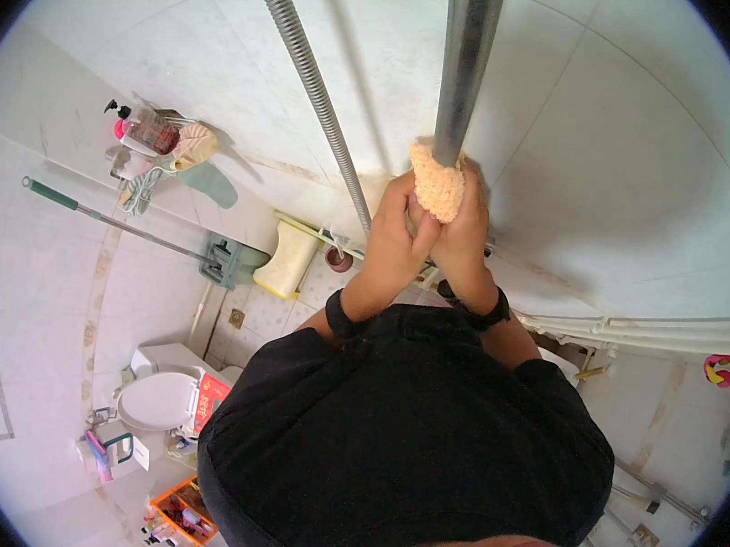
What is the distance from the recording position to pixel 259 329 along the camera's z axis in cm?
159.9

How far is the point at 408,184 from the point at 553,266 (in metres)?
0.370

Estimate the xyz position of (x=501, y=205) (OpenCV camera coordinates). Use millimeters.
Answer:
(191, -95, 352)

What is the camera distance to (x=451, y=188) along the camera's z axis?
23.7cm

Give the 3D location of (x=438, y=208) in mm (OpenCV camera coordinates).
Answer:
(68, -60, 249)

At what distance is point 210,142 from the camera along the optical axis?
477 millimetres

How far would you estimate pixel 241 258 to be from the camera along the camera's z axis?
1303 millimetres

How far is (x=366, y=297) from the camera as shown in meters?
0.311

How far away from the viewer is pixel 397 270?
281mm

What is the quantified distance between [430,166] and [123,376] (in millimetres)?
1601

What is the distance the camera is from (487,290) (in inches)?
12.13

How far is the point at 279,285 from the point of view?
55.08 inches

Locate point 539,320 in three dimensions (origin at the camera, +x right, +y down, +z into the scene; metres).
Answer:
(0.747, 0.196, 1.021)

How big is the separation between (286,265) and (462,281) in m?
1.241

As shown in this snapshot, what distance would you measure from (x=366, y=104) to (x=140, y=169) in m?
0.639

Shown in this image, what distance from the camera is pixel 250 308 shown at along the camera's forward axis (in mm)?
1640
